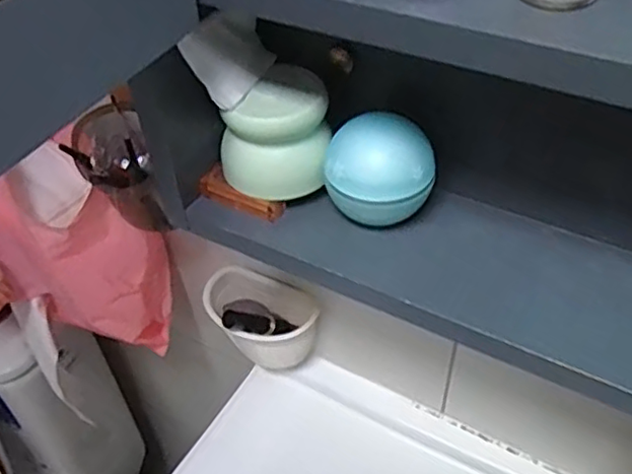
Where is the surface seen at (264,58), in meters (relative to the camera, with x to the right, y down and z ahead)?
(-0.033, -0.115, 0.420)

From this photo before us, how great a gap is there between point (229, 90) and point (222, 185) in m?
0.068

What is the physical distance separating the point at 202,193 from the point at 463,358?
1.148ft

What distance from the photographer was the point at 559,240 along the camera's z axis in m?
0.391

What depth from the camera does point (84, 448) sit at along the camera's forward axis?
105.6 cm

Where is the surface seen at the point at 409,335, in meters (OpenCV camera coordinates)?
(0.097, 0.102, 0.661)

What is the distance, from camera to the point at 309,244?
0.399 m

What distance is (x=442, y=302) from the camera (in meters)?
0.370

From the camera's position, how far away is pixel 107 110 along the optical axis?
55.8 cm

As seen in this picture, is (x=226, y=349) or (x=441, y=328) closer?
(x=441, y=328)

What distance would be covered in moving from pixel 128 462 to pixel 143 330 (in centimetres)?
48.6

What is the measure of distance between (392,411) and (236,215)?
0.345 meters

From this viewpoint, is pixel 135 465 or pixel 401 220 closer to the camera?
pixel 401 220

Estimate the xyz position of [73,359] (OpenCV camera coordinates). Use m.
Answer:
(-0.353, 0.179, 0.931)

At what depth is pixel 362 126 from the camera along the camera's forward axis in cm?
38.1

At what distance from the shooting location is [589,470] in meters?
0.607

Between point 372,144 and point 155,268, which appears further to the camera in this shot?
point 155,268

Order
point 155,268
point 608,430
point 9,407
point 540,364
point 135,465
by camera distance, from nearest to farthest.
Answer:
point 540,364 < point 608,430 < point 155,268 < point 9,407 < point 135,465

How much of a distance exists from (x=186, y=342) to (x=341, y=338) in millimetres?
341

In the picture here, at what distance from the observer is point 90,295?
2.149 feet

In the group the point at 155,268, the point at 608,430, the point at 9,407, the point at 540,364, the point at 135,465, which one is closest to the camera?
the point at 540,364

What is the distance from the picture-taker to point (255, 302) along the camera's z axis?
671mm

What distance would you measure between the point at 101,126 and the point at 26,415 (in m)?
0.595
